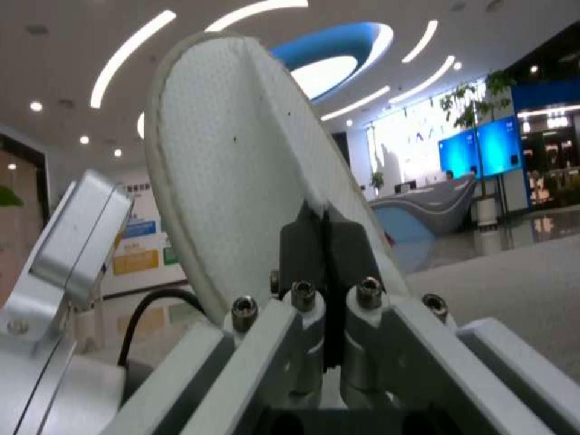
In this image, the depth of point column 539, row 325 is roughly 1.281 m.
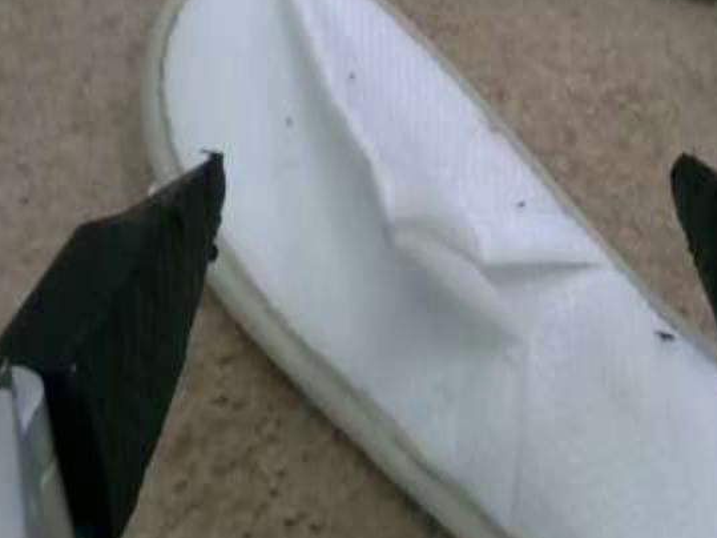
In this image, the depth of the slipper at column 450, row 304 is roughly 0.164 m.
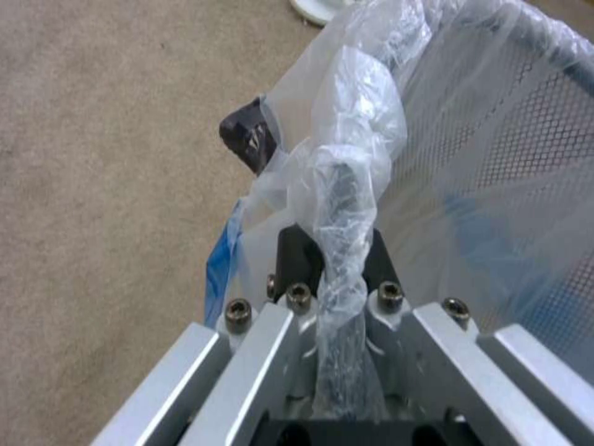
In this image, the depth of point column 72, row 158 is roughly 0.453 m.
